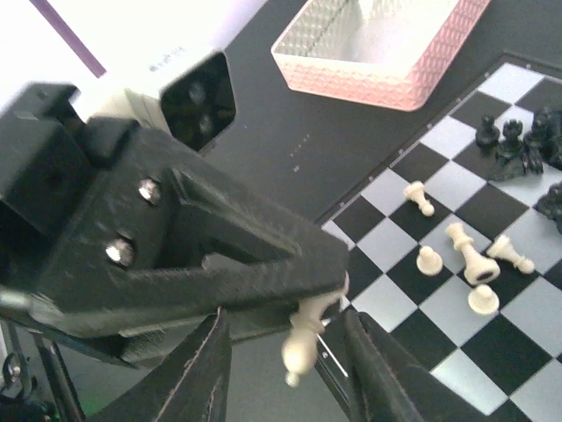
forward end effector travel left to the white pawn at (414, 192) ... 15.7 centimetres
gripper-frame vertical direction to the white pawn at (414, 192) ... down
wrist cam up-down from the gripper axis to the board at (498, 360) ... 8.4 centimetres down
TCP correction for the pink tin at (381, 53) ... 10.3 centimetres to the right, then 6.5 centimetres up
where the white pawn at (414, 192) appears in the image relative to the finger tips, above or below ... above
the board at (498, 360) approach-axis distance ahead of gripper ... 6.4 centimetres
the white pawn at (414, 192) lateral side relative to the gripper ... right
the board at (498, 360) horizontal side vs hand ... right
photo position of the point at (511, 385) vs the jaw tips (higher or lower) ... lower
